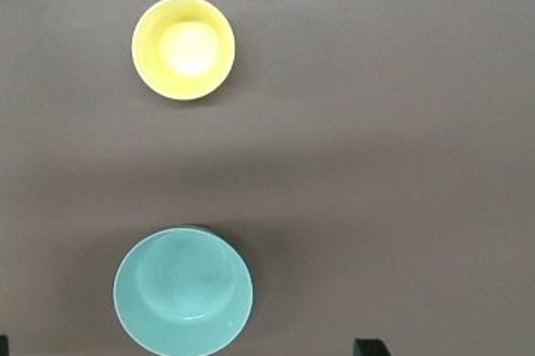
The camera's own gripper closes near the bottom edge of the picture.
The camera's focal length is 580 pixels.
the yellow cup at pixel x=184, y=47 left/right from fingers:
Left 2.3 centimetres
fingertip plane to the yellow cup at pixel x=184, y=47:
35.5 centimetres
